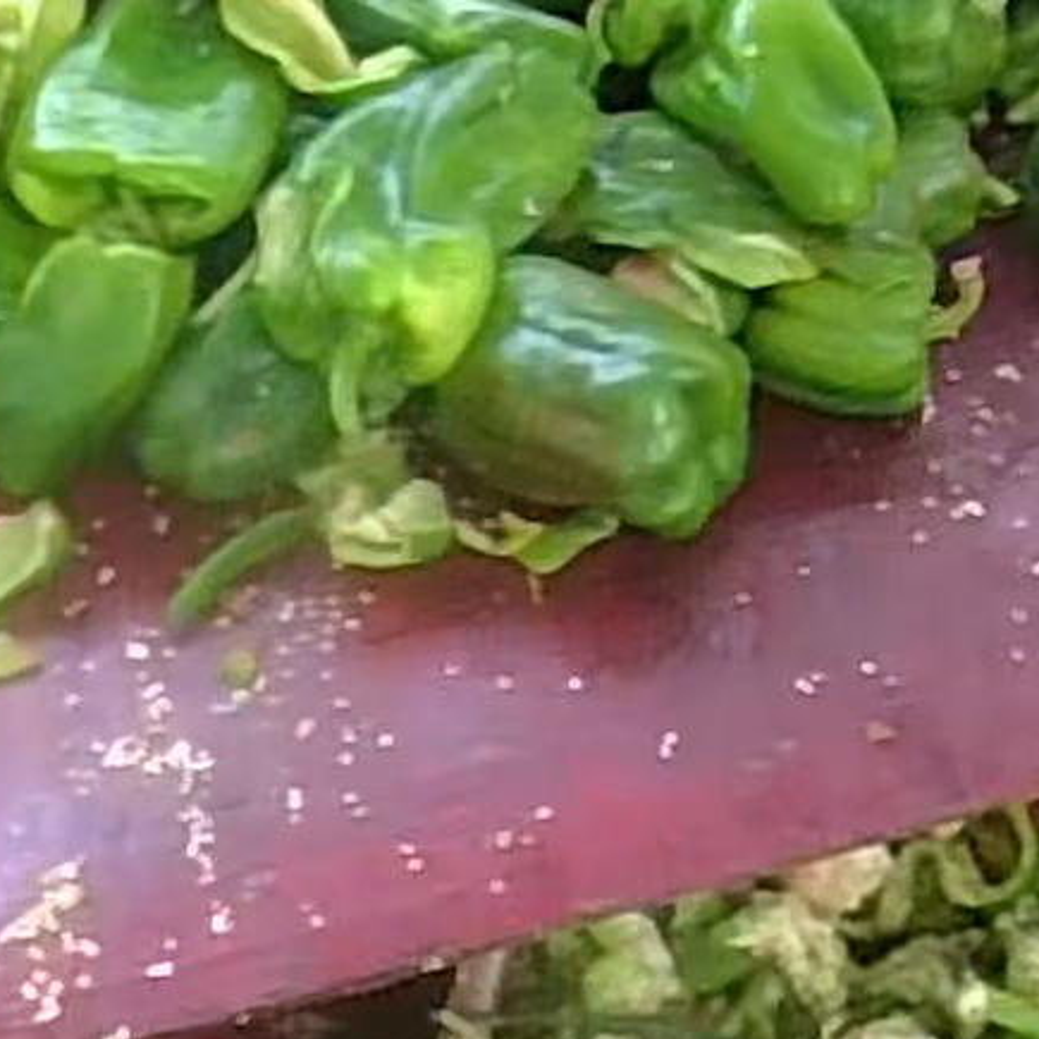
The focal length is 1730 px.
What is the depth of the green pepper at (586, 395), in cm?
68.9
